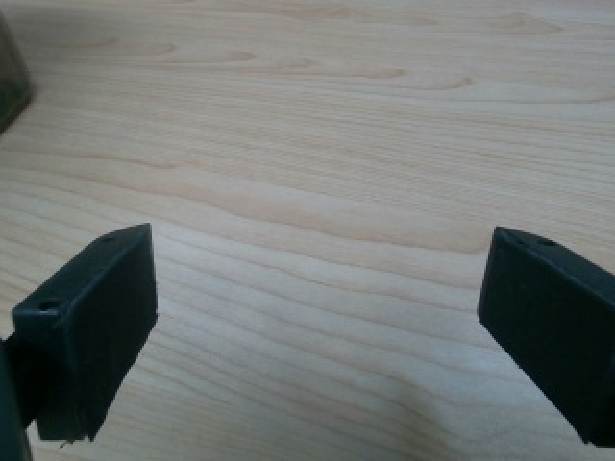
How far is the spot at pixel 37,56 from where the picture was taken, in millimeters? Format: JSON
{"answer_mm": 242}
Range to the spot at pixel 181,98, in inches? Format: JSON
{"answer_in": 8.3}
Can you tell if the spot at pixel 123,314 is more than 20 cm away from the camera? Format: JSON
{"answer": false}
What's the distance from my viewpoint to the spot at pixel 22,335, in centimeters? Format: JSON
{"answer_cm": 6.0}
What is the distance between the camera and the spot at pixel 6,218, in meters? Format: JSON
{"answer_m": 0.163}
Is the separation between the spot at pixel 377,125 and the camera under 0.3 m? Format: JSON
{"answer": true}
